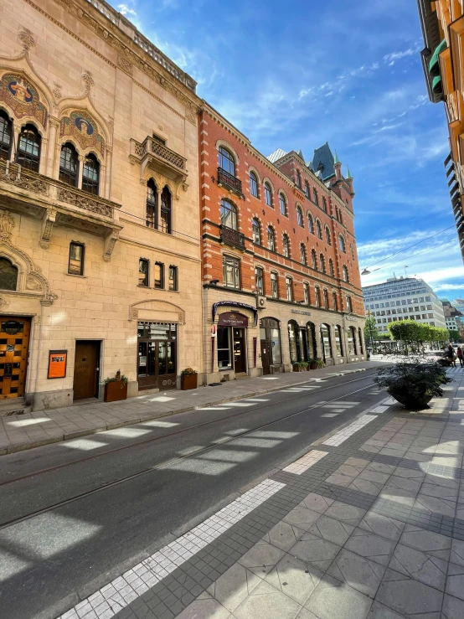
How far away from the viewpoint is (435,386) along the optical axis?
871cm

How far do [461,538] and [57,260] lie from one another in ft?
45.7

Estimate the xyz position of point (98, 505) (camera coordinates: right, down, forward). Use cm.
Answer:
(-202, 296, 414)

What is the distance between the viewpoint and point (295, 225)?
28.8 metres

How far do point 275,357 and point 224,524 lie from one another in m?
20.1

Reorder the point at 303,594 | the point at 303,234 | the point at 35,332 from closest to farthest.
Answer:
the point at 303,594 < the point at 35,332 < the point at 303,234

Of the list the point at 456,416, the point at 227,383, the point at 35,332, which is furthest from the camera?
the point at 227,383

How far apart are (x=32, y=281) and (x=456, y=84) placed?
47.0ft

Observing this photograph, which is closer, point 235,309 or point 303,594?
point 303,594

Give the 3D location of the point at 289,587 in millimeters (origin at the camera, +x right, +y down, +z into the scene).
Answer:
(518, 2511, 2480)

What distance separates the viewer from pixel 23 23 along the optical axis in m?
12.1

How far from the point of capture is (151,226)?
51.3ft

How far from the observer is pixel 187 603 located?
7.87 ft

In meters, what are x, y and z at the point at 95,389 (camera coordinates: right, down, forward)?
(-6.25, 3.67, 12.53)

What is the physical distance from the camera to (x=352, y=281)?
132 feet

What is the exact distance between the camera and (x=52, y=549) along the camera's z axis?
3.21 m

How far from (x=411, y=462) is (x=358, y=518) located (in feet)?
7.47

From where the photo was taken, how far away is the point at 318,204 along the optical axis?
114ft

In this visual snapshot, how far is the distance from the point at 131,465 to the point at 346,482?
13.3 ft

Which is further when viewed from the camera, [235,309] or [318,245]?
[318,245]

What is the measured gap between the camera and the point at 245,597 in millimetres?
2396

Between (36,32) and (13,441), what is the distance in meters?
17.2

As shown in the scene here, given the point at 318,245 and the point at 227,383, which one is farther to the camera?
the point at 318,245
